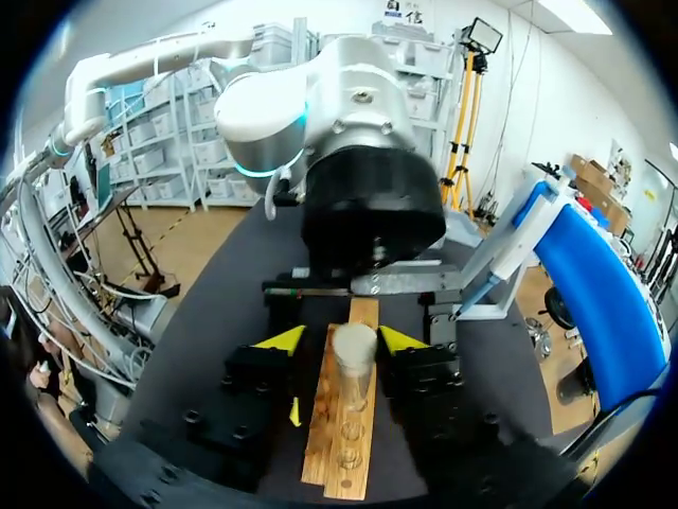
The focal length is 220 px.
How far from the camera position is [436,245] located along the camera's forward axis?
1.666ft

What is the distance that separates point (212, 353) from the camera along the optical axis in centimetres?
28.4

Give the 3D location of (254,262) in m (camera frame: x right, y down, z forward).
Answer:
(-0.192, 0.031, 0.456)

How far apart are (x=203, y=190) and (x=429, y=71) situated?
2.46 m

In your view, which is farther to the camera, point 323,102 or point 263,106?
point 263,106

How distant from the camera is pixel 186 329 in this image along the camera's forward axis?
0.31 meters

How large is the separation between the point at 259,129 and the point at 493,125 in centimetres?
249.6

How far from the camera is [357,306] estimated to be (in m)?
0.28

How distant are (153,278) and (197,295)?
4.684ft

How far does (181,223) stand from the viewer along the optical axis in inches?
77.57

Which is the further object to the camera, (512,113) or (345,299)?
(512,113)

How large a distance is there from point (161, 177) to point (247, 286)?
3099 millimetres

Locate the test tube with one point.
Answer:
(354, 364)

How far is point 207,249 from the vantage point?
5.397 ft

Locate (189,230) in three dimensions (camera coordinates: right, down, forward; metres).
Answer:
(-1.559, -0.175, 1.866)

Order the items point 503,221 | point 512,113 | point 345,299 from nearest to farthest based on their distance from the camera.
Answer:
point 503,221
point 345,299
point 512,113

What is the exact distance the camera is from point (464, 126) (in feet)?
5.60

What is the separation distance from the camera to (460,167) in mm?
1649
